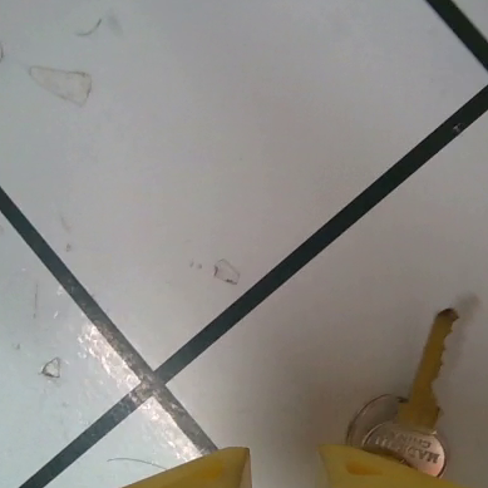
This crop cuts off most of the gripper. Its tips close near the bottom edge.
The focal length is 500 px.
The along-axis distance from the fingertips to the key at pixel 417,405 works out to 1.6 cm.
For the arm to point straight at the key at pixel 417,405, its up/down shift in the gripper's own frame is 0.2 cm up.
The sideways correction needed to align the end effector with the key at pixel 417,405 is 2.9 cm to the right.
